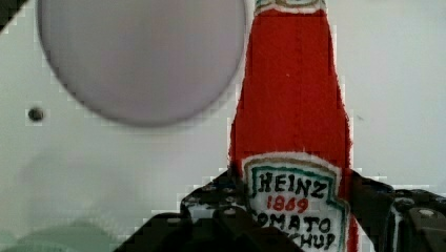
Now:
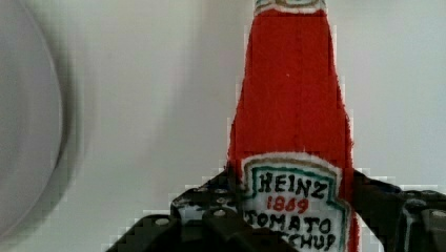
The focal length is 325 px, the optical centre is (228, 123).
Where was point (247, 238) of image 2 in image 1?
on the gripper
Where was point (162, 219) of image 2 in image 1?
on the gripper
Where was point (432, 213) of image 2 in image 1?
on the gripper
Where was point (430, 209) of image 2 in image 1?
on the gripper
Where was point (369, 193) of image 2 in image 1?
on the gripper
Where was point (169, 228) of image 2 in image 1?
on the gripper
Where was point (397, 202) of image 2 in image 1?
on the gripper
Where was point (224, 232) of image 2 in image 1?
on the gripper
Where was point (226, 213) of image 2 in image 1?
on the gripper
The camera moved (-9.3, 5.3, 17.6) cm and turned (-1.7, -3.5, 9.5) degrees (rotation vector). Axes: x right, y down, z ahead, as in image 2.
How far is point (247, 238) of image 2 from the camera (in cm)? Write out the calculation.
Same point in image 1: it moves with the camera, so can't triangulate
Depth by eye ≈ 8.6 cm
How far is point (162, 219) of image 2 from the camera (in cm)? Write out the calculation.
Same point in image 1: it moves with the camera, so can't triangulate
Depth by eye ≈ 10.4 cm
